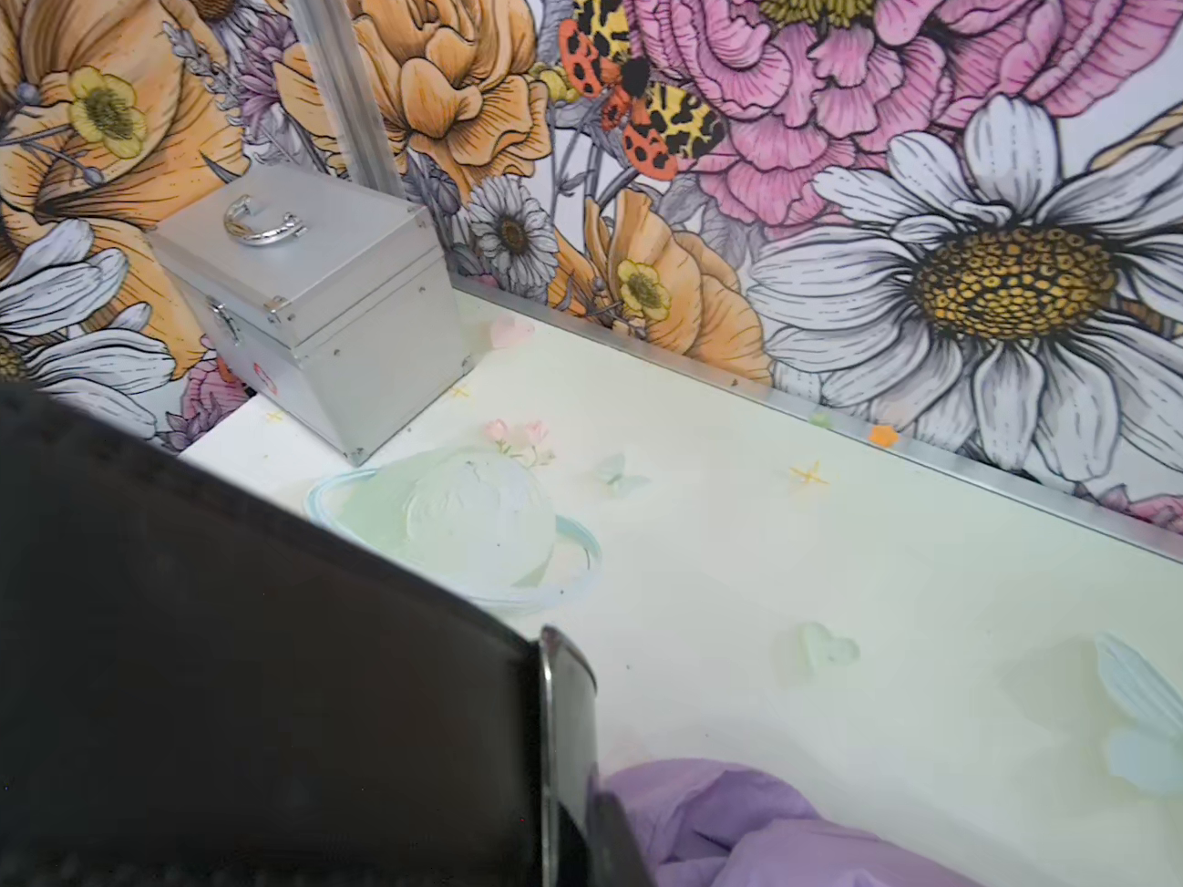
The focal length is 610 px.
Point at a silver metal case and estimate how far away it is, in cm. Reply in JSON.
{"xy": [303, 263], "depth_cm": 48.3}
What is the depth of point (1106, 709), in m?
0.35
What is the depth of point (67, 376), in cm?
57.4
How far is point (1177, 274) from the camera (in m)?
0.34
